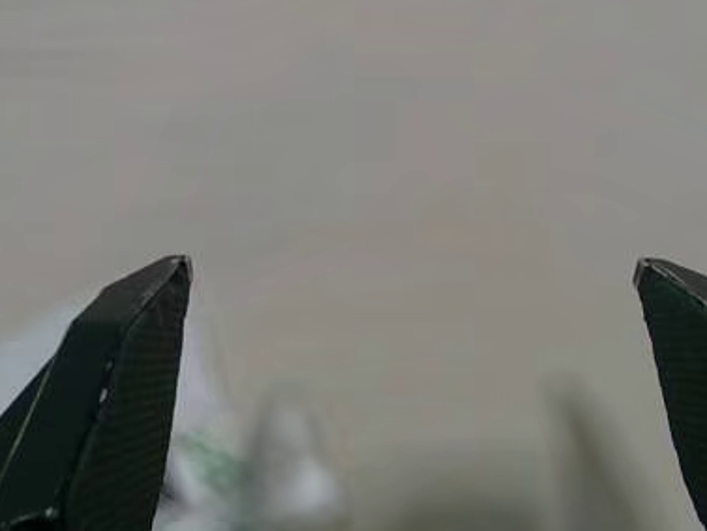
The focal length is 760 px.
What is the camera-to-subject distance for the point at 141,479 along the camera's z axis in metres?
0.085

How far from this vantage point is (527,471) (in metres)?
0.177

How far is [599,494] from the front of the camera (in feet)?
0.561

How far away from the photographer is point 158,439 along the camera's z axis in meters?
0.091

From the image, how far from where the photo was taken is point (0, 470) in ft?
0.231

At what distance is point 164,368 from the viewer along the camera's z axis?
0.096 m

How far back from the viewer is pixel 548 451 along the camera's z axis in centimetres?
17.9

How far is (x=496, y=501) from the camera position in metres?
0.175

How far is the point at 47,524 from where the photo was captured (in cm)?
6.6
